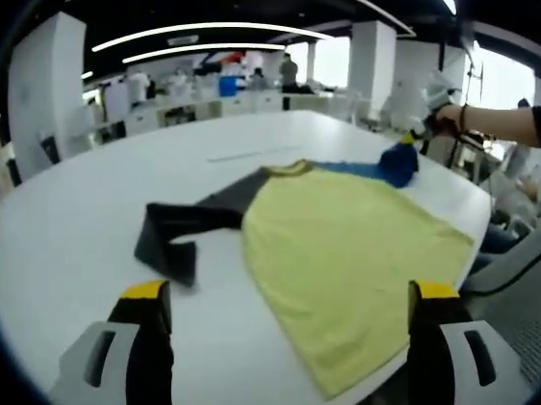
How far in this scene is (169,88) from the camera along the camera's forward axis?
1856mm

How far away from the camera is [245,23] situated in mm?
3582

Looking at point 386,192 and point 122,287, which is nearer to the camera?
point 122,287

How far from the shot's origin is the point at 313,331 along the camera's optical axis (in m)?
0.180

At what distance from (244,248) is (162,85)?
22.865ft

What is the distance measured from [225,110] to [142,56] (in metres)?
5.286

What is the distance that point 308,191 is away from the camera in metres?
0.400

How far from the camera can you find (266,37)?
5085 mm

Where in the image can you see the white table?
[59,231]

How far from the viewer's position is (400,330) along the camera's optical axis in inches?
6.35

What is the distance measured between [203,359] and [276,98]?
107.34 inches

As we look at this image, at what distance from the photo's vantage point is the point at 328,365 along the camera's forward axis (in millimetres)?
145

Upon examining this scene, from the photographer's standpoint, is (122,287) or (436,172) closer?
(122,287)

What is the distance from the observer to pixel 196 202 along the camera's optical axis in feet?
1.231

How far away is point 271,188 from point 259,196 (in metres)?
0.040

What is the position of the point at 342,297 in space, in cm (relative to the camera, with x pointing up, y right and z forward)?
(-11.2, 8.2, 21.1)

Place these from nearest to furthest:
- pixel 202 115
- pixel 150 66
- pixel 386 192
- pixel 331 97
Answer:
1. pixel 386 192
2. pixel 331 97
3. pixel 202 115
4. pixel 150 66

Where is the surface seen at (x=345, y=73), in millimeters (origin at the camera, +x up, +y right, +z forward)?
(3365, 1879, 4305)
